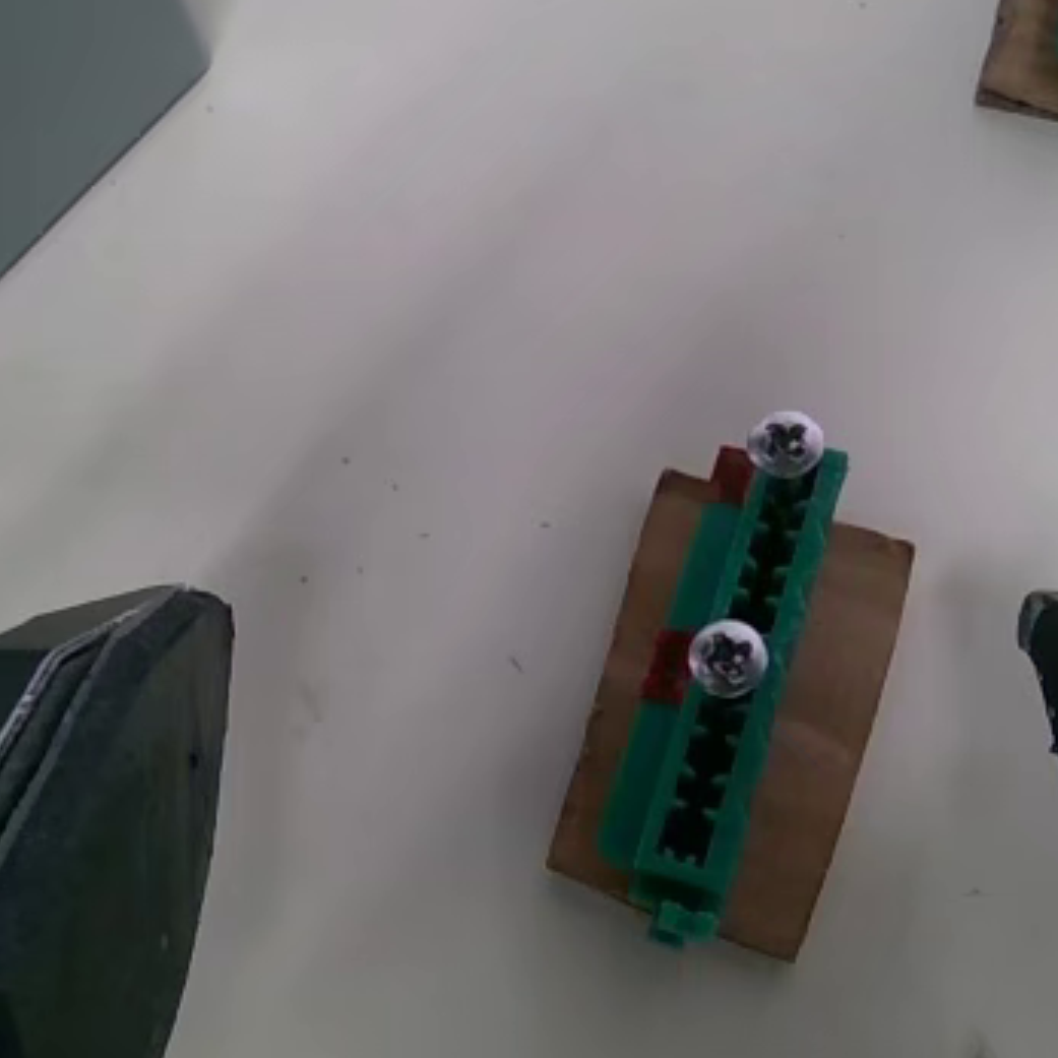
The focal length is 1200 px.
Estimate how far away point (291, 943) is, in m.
0.118
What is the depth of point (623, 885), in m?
0.114
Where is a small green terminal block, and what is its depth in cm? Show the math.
Pixel: (742, 690)
Endpoints: (650, 913), (780, 478)
Apparent span = √((780 − 650)² + (913 − 478)²) = 454 px
Physical span ≈ 4.2 cm
Depth = focal length × physical span / apparent span = 1200 × 4.2 / 454 = 11.1 cm
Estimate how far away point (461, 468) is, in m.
0.132
